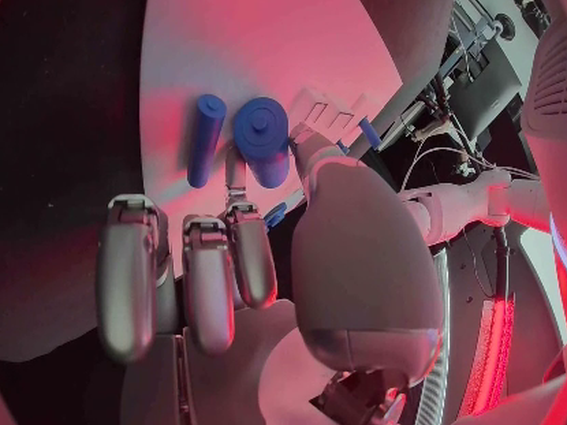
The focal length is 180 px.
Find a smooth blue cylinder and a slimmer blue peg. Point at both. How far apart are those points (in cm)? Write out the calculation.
Smooth blue cylinder: pixel (263, 140), depth ≈ 11.1 cm
Slimmer blue peg: pixel (205, 137), depth ≈ 8.4 cm
Gap across the image ≈ 2.7 cm
Depth gap = 11.1 - 8.4 = 2.7 cm
Straight-line distance = √(gap across the image² + depth gap²) = √(2.7² + 2.7²) = 3.8 cm
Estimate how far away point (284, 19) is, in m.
0.074
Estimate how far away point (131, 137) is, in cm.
7.4
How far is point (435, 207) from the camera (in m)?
0.311
